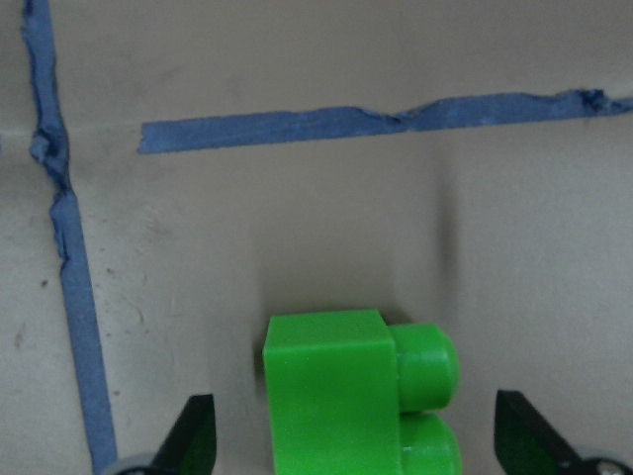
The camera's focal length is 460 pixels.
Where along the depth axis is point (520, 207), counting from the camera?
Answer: 0.156 m.
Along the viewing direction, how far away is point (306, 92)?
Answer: Close to 0.150 m.
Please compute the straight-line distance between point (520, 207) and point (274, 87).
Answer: Around 0.092 m.
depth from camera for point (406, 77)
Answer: Roughly 0.150 m from the viewpoint.
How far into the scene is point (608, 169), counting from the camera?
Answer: Depth: 0.155 m.
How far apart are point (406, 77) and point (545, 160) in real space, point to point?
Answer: I get 0.054 m.
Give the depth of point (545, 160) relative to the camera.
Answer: Approximately 0.154 m.
